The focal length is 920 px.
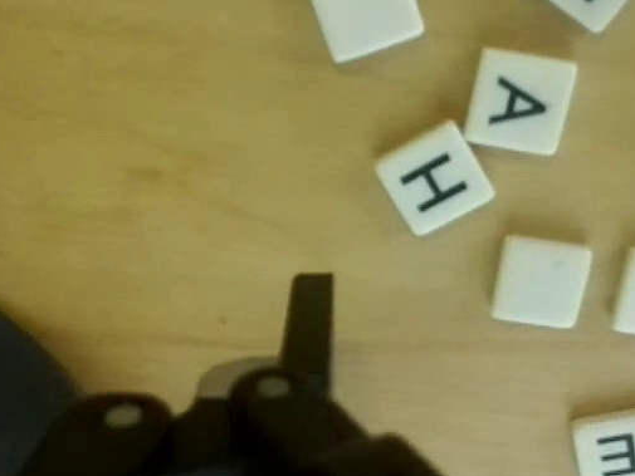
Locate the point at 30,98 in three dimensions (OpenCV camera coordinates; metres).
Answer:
(-0.058, -0.029, 0.189)

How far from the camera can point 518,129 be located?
0.18 m

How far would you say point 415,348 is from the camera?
0.679 feet

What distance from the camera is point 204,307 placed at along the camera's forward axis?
206 millimetres

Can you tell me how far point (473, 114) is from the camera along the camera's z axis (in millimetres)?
178

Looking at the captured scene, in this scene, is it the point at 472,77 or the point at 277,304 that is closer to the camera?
the point at 472,77

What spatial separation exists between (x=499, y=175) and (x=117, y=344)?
0.09 meters

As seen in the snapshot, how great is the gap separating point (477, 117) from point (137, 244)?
0.08 meters

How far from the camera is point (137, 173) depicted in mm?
194

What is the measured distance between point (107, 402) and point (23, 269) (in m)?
0.10

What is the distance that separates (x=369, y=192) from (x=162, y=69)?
49 millimetres

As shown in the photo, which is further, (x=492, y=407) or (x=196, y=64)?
(x=492, y=407)

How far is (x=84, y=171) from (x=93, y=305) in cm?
3.2

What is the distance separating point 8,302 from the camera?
0.21 m

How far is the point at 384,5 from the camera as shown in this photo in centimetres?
17.2

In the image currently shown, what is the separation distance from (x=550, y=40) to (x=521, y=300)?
2.19 inches

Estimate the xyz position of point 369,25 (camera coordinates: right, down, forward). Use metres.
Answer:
(0.010, -0.041, 0.174)

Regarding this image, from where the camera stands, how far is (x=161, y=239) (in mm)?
200

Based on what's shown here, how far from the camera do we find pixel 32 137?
0.19 meters

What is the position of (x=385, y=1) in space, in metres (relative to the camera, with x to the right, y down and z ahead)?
(0.013, -0.045, 0.172)

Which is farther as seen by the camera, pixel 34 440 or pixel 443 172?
pixel 34 440
